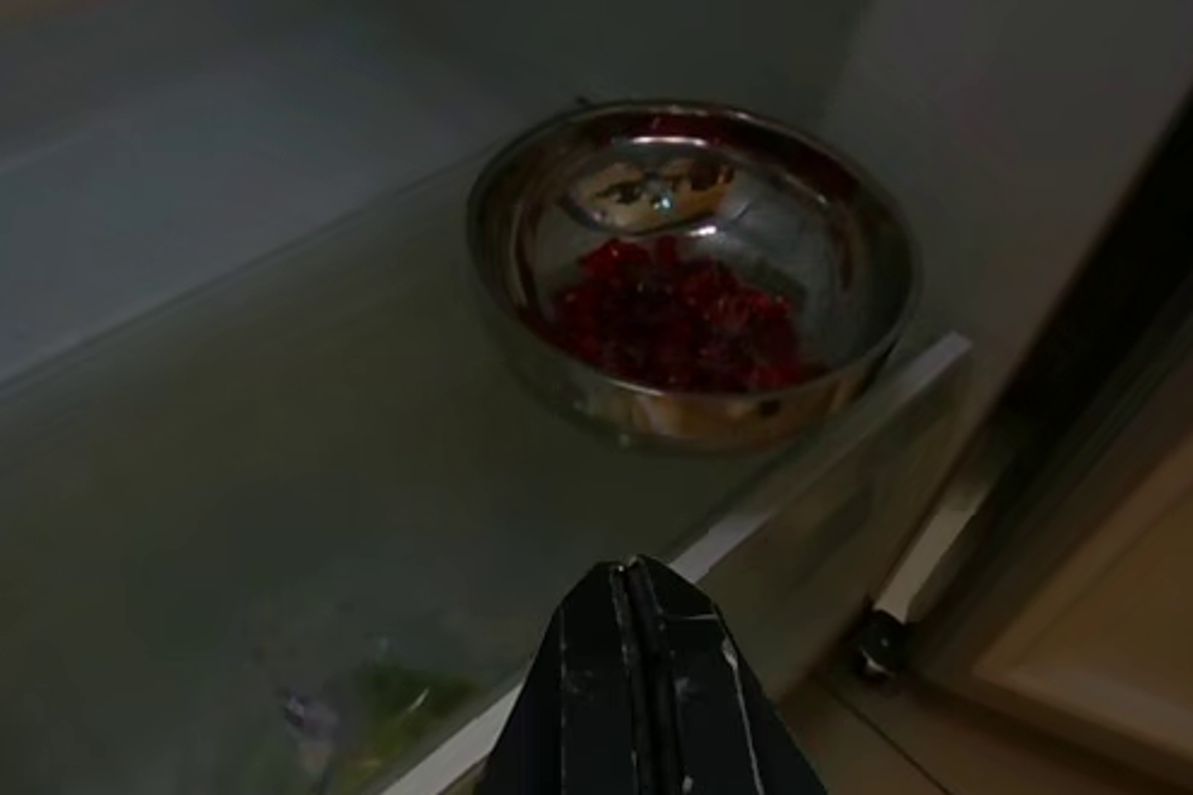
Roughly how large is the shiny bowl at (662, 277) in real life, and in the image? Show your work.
Physical span ≈ 16.7 cm
Endpoints: (475, 277), (917, 277)
Span in pixels = 917 − 475 = 442 px
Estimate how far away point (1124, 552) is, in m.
0.508
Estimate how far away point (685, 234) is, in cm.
43.2
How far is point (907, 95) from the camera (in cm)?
41.9
